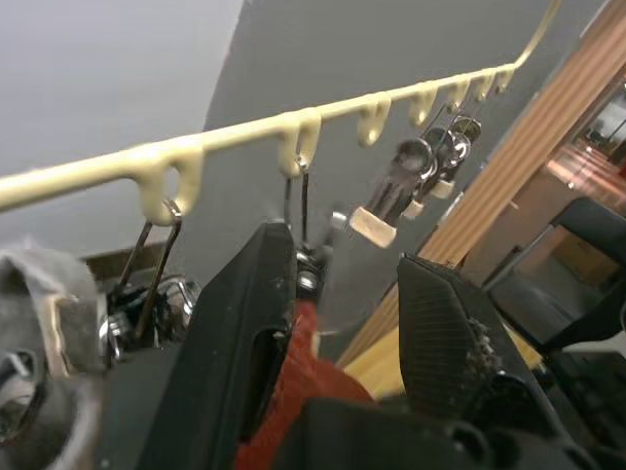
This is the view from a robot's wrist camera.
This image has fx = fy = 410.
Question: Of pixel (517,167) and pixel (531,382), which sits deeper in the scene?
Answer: Pixel (517,167).

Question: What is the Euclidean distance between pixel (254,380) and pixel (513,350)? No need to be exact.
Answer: Roughly 4 centimeters.

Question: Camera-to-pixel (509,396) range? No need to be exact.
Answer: Roughly 6 centimeters.

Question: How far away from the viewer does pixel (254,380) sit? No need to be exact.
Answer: Roughly 7 centimeters.

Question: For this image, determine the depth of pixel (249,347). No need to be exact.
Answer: Roughly 6 centimeters.

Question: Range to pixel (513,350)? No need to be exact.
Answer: Roughly 7 centimeters.

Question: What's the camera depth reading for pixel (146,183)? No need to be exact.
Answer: Roughly 8 centimeters.

